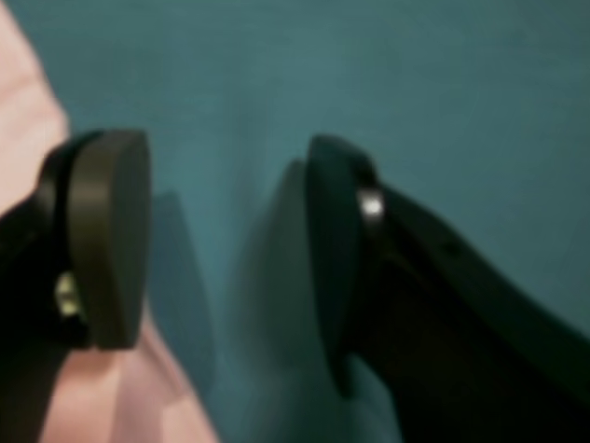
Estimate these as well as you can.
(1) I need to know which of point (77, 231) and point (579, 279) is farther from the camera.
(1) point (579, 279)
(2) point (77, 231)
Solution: 1
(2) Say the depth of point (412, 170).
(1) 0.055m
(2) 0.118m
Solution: 2
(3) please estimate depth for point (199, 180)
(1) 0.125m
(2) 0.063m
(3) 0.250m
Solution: 1
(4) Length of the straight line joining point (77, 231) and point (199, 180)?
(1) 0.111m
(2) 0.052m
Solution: 2
